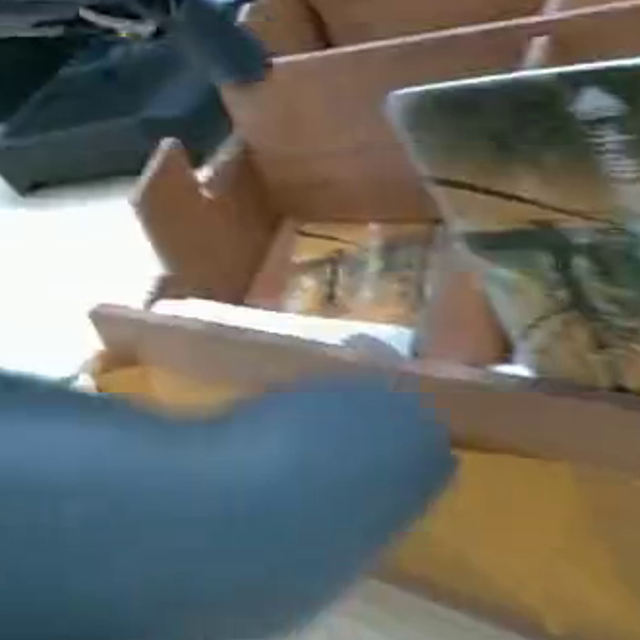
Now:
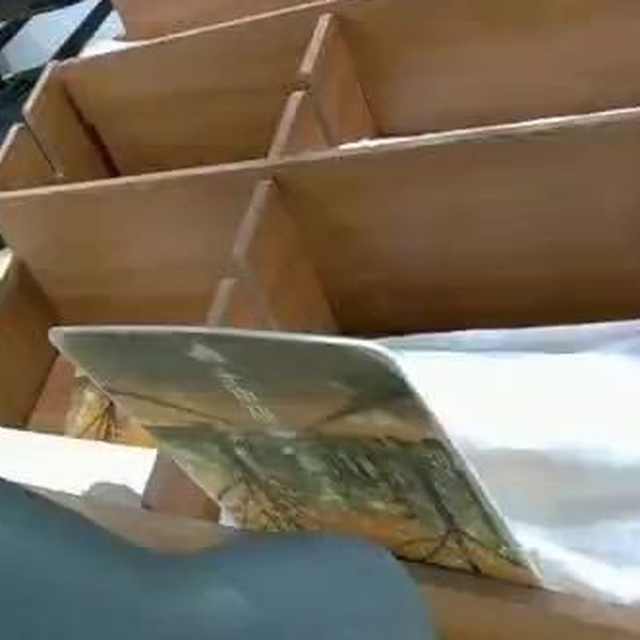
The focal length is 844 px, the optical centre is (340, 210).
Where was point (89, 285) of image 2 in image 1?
[315, 167]
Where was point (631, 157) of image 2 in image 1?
out of view
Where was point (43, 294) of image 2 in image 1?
[261, 179]
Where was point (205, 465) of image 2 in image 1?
[523, 287]
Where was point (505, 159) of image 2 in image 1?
out of view
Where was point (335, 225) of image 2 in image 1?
hidden
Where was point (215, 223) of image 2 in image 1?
hidden
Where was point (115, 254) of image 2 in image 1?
[348, 131]
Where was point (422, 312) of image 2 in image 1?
out of view
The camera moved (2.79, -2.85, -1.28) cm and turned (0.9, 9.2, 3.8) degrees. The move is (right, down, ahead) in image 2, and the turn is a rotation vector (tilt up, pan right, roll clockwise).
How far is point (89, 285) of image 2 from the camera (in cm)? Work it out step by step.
Same point in image 1: (315, 167)
Lens distortion: small
Corrected for the turn = (315, 167) rotated by (-0.9, -9.2, -3.8) degrees = (175, 186)
Parallax in y = 186 - 285 = -99 px
Pixels from centre = 186 - 210 = -24 px
Depth = (focal length * move down - pixels from centre * move ahead) / parallax = (844 * (-2.85) - (-24) * (-1.28)) / (-99) = (-2405.4 - 30.72) / (-99) = -2436.12 / (-99) = 24.6 cm
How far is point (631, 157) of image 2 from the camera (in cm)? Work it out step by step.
Same point in image 1: out of view, so can't triangulate
Estimated depth: about 16.1 cm
